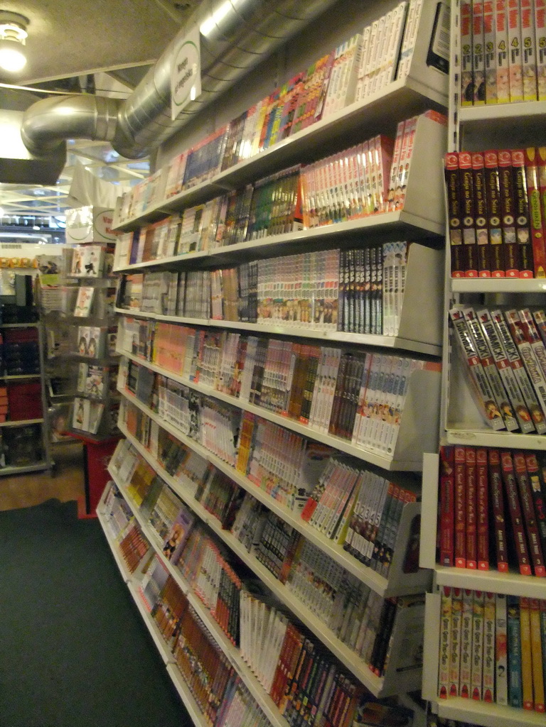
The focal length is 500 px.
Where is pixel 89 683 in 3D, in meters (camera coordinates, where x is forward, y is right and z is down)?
(2.35, -0.86, 1.50)

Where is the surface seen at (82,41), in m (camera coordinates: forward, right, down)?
(2.91, -1.11, -1.87)

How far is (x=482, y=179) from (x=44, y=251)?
7785mm

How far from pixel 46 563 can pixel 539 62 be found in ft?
12.4

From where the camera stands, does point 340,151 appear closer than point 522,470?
No

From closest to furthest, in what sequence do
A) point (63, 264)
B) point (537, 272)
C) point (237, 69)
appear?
point (537, 272) → point (237, 69) → point (63, 264)

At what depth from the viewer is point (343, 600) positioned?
1376 millimetres

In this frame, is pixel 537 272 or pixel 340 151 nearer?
pixel 537 272

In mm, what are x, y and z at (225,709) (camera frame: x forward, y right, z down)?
(1872, -177, 1297)

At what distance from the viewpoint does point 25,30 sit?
2.76 m

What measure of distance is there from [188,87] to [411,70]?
107 centimetres

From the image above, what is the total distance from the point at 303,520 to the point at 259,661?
23.8 inches

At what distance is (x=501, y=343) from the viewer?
104cm

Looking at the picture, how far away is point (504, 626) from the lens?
3.42 ft

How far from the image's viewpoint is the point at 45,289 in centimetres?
505

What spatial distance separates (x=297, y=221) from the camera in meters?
1.57

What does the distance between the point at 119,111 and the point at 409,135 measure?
2.73m

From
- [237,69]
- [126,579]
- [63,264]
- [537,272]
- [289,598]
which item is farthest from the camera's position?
[63,264]

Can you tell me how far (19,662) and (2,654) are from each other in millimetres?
122

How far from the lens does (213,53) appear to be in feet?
6.51

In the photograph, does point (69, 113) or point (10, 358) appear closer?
point (69, 113)

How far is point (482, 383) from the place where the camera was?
1.07m

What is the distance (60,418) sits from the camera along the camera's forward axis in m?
5.01
